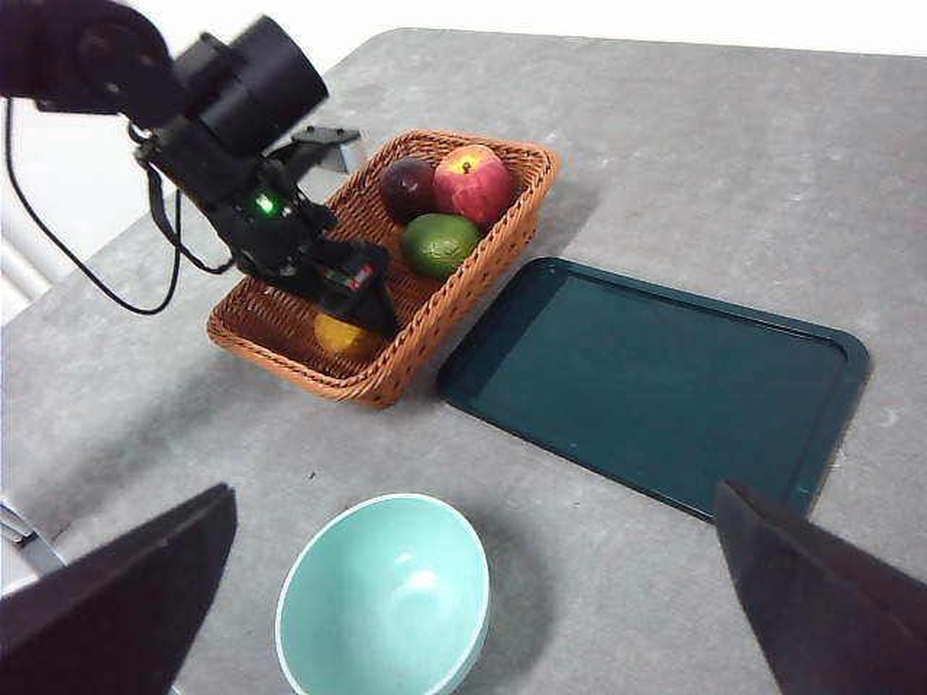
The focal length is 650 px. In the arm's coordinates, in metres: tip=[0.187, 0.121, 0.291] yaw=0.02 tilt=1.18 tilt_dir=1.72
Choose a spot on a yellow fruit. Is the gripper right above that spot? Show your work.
Yellow fruit: at (346, 336)
Spot straight below the gripper: below the image
Gap right in the image ≈ -0.168 m
Gap up in the image ≈ 0.300 m
Image right, in the arm's axes = (cos(yaw), sin(yaw)) = (cos(0.02), sin(0.02)) = (1.000, 0.020)
Image up, in the arm's axes = (-sin(yaw), cos(yaw)) = (-0.020, 1.000)
Move = gap right × image right + gap up × image up = -0.168 × (1.000, 0.020) + 0.300 × (-0.020, 1.000) = (-0.174, 0.297) m
Goal = tip + move = (0.187, 0.121) + (-0.174, 0.297) = (0.013, 0.418) m
Distance to move = √((-0.174)² + 0.297²) = 0.344 m
Lined up (within 0.02 m)? 0.344 ≥ 0.02, so no
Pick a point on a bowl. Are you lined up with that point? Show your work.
Bowl: at (384, 603)
Spot straight below the gripper: below the image
Gap right in the image ≈ -0.136 m
Gap up in the image ≈ 0.108 m
Image right, in the arm's axes = (cos(yaw), sin(yaw)) = (cos(0.02), sin(0.02)) = (1.000, 0.020)
Image up, in the arm's axes = (-sin(yaw), cos(yaw)) = (-0.020, 1.000)
Move = gap right × image right + gap up × image up = -0.136 × (1.000, 0.020) + 0.108 × (-0.020, 1.000) = (-0.138, 0.105) m
Goal = tip + move = (0.187, 0.121) + (-0.138, 0.105) = (0.049, 0.226) m
Distance to move = √((-0.138)² + 0.105²) = 0.173 m
Lined up (within 0.02 m)? 0.173 ≥ 0.02, so no
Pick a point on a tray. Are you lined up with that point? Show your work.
Tray: at (653, 384)
Spot straight below the gripper: below the image
Gap right in the image ≈ 0.052 m
Gap up in the image ≈ 0.236 m
Image right, in the arm's axes = (cos(yaw), sin(yaw)) = (cos(0.02), sin(0.02)) = (1.000, 0.020)
Image up, in the arm's axes = (-sin(yaw), cos(yaw)) = (-0.020, 1.000)
Move = gap right × image right + gap up × image up = 0.052 × (1.000, 0.020) + 0.236 × (-0.020, 1.000) = (0.047, 0.237) m
Goal = tip + move = (0.187, 0.121) + (0.047, 0.237) = (0.234, 0.358) m
Distance to move = √(0.047² + 0.237²) = 0.242 m
Lined up (within 0.02 m)? 0.242 ≥ 0.02, so no
